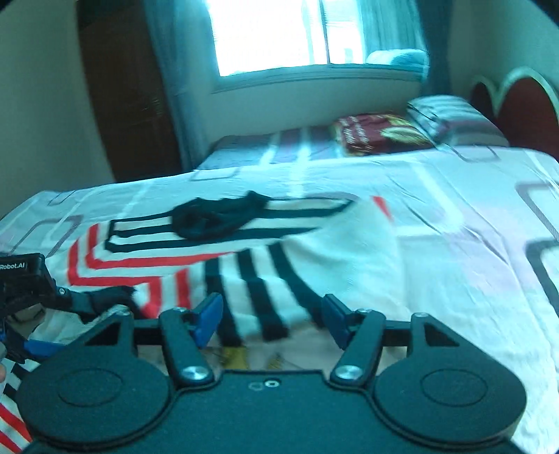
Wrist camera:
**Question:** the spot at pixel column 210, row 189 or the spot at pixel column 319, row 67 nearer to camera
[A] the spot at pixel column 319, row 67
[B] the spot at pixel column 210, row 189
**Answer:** [B]

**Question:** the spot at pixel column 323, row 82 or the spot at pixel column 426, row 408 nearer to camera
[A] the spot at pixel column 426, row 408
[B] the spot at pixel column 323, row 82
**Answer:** [A]

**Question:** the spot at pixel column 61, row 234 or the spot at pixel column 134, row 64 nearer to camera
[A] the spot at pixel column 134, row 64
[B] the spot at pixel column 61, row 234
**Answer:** [B]

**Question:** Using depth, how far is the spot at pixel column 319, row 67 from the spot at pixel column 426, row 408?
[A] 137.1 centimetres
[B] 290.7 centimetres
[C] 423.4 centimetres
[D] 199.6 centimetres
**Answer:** [D]

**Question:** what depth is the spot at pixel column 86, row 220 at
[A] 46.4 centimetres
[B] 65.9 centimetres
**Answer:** [A]

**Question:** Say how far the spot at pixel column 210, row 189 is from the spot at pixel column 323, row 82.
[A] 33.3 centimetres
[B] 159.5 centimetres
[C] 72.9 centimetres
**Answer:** [B]

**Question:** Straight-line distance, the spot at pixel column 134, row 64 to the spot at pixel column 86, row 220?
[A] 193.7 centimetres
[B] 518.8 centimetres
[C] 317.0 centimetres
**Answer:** [A]

